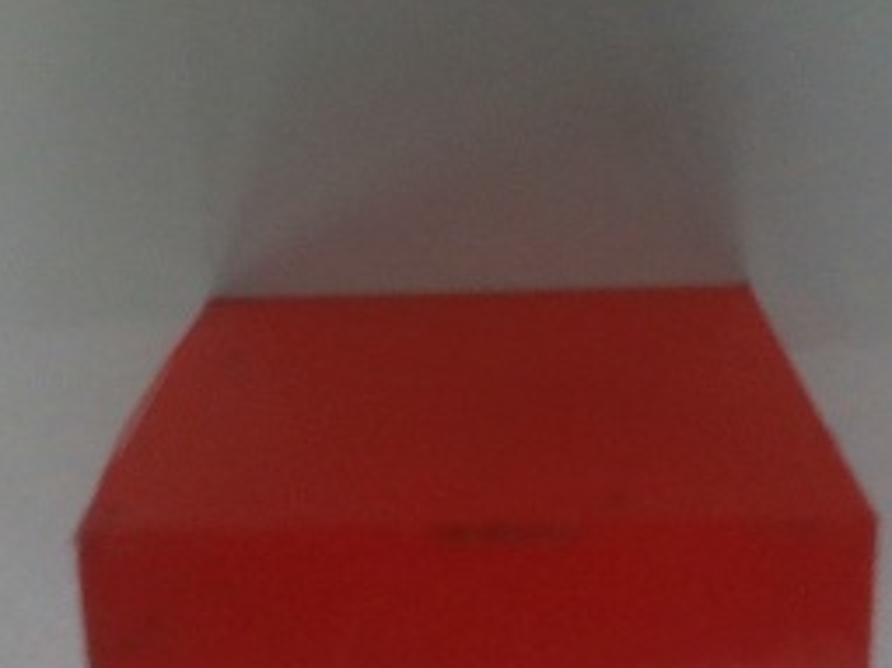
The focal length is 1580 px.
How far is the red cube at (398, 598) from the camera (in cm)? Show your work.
True size ≈ 5.2 cm
Endpoints: (82, 598), (869, 598)
Size in pixels = 869 - 82 = 787 px
Distance from the camera = focal length * true size / size in pixels = 1580 * 5.2 / 787 = 10.4 cm
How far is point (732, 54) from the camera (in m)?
0.139
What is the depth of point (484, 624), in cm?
10.4
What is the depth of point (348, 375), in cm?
13.2
